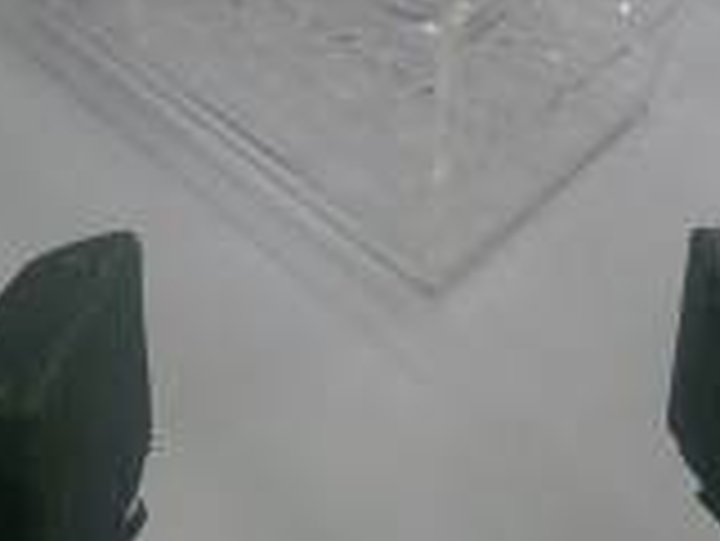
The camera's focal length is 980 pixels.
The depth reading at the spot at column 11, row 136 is 0.241 meters.
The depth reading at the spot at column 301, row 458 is 0.189 meters.
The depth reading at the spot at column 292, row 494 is 0.184 meters.
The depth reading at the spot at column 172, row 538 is 0.179 meters.
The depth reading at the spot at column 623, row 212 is 0.225 meters.
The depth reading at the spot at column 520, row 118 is 0.199 meters.
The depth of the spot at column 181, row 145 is 0.239 meters.
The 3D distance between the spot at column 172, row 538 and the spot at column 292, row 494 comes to 0.024 meters.
